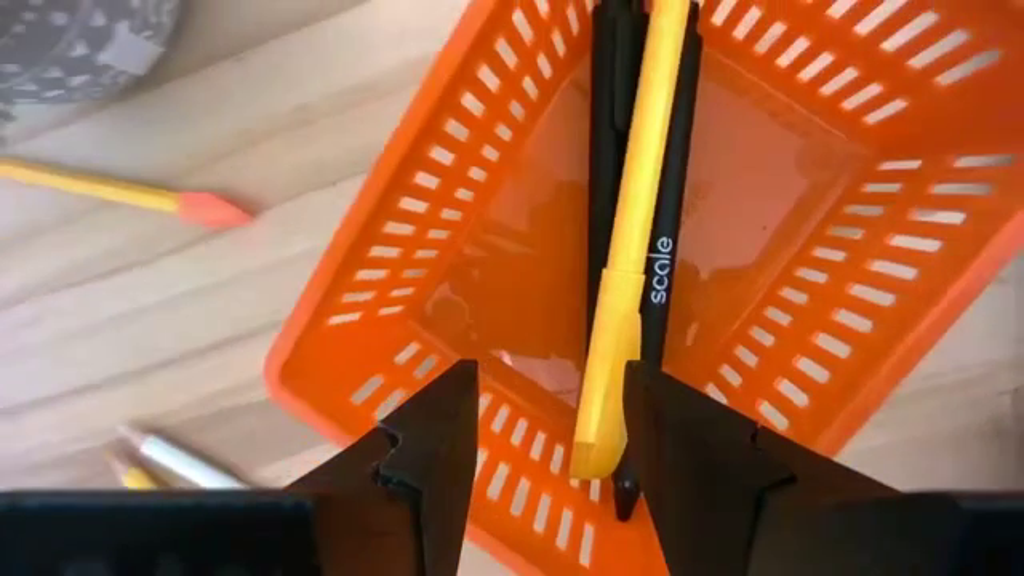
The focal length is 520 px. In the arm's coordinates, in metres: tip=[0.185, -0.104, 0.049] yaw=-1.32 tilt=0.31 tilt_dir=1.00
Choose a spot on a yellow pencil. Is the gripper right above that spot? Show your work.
Yellow pencil: at (629, 255)
Spot straight below the gripper: (579, 326)
Error right in the image ≈ 0.013 m
Error up in the image ≈ 0.024 m
Image right, in the arm's axes = (cos(yaw), sin(yaw)) = (cos(-1.32), sin(-1.32)) = (0.248, -0.969)
Image up, in the arm's axes = (-sin(yaw), cos(yaw)) = (0.969, 0.248)
Move = error right · image right + error up · image up = 0.013 · (0.248, -0.969) + 0.024 · (0.969, 0.248) = (0.026, -0.007) m
New position = tip + move = (0.185, -0.104) + (0.026, -0.007) = (0.211, -0.111) m
Length of the move = √(0.026² + (-0.007)²) = 0.027 m
Lined up (within 0.02 m)? 0.027 ≥ 0.02, so no
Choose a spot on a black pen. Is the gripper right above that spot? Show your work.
Black pen: at (669, 240)
Spot straight below the gripper: (579, 326)
Error right in the image ≈ 0.025 m
Error up in the image ≈ 0.028 m
Image right, in the arm's axes = (cos(yaw), sin(yaw)) = (cos(-1.32), sin(-1.32)) = (0.248, -0.969)
Image up, in the arm's axes = (-sin(yaw), cos(yaw)) = (0.969, 0.248)
Move = error right · image right + error up · image up = 0.025 · (0.248, -0.969) + 0.028 · (0.969, 0.248) = (0.033, -0.017) m
New position = tip + move = (0.185, -0.104) + (0.033, -0.017) = (0.218, -0.121) m
Length of the move = √(0.033² + (-0.017)²) = 0.037 m
Lined up (within 0.02 m)? 0.037 ≥ 0.02, so no
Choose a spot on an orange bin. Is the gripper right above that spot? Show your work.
Orange bin: at (479, 208)
Spot straight below the gripper: (579, 326)
Error right in the image ≈ -0.031 m
Error up in the image ≈ 0.037 m
Image right, in the arm's axes = (cos(yaw), sin(yaw)) = (cos(-1.32), sin(-1.32)) = (0.248, -0.969)
Image up, in the arm's axes = (-sin(yaw), cos(yaw)) = (0.969, 0.248)
Move = error right · image right + error up · image up = -0.031 · (0.248, -0.969) + 0.037 · (0.969, 0.248) = (0.028, 0.039) m
New position = tip + move = (0.185, -0.104) + (0.028, 0.039) = (0.213, -0.065) m
Length of the move = √(0.028² + 0.039²) = 0.048 m
Lined up (within 0.02 m)? 0.048 ≥ 0.02, so no
